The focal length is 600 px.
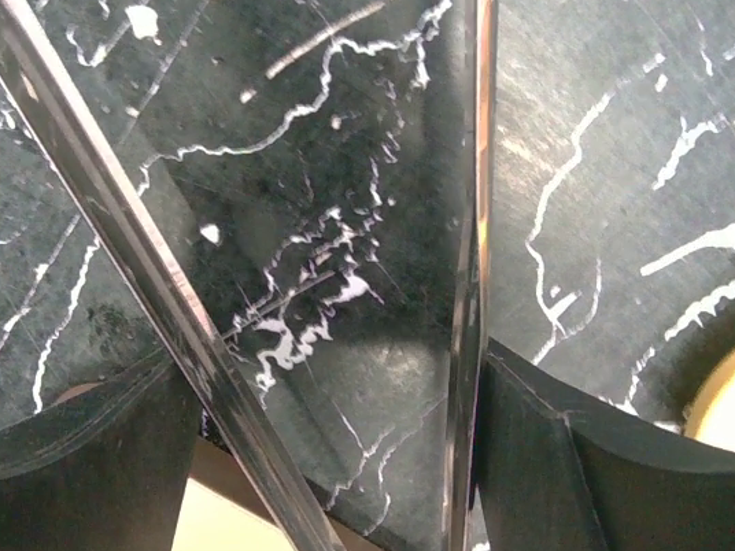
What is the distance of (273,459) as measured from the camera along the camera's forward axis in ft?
0.539

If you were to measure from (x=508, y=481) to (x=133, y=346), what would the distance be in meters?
0.098

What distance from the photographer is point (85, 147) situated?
0.132 metres

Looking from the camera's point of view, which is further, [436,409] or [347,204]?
[436,409]

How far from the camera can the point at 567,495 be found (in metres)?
0.082

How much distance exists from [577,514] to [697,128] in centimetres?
9.8

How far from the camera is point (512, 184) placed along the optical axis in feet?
0.458

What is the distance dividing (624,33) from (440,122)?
4.3 centimetres

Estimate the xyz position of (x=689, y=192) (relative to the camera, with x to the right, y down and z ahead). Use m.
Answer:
(0.075, -0.020, 0.142)

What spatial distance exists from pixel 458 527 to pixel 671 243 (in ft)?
0.327

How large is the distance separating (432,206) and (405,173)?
0.41 inches

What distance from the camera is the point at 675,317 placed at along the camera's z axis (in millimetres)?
154

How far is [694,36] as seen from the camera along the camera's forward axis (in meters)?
0.128

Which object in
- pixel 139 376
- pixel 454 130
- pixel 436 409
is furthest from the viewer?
pixel 436 409

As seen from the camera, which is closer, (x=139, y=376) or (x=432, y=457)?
(x=139, y=376)

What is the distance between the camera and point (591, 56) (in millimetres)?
129

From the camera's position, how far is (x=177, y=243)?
0.466ft

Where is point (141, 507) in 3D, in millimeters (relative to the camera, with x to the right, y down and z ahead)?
(-38, 39, 99)

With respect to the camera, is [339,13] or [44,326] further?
[44,326]

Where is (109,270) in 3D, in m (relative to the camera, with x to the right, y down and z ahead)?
(-0.064, -0.001, 0.144)

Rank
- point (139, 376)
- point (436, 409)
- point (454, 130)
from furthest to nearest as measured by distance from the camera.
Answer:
point (436, 409) → point (454, 130) → point (139, 376)

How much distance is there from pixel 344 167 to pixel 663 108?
72 mm

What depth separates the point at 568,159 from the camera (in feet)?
0.452
